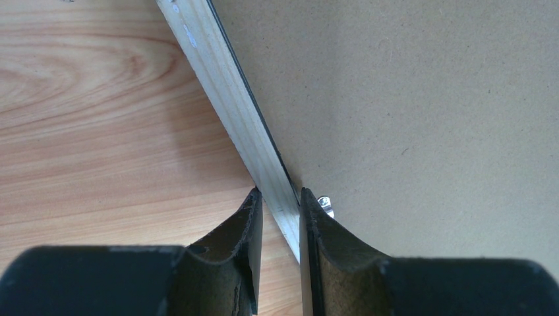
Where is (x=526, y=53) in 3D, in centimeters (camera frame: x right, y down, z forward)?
(12.1, -5.4, 14.1)

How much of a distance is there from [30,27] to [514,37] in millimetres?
205

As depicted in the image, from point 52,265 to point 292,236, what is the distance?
0.142 metres

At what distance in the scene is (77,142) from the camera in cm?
12.5

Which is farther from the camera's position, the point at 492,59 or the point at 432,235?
the point at 432,235

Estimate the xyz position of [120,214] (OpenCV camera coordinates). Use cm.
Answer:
(-8.7, 2.8, 14.9)

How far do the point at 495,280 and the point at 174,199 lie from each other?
14.6 centimetres

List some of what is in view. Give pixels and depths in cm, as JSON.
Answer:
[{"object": "panel", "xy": [409, 99], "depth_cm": 14.3}]

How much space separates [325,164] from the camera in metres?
0.156

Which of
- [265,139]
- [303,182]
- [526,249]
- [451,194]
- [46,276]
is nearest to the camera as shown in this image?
[46,276]

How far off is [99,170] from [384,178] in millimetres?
151

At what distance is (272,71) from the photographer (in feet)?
0.411

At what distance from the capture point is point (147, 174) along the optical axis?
141 mm

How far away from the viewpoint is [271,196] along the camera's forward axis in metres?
0.150

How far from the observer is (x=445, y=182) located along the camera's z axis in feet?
0.581

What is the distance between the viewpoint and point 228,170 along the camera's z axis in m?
0.150

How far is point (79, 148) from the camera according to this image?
12.7cm

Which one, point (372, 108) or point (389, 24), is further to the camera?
point (372, 108)
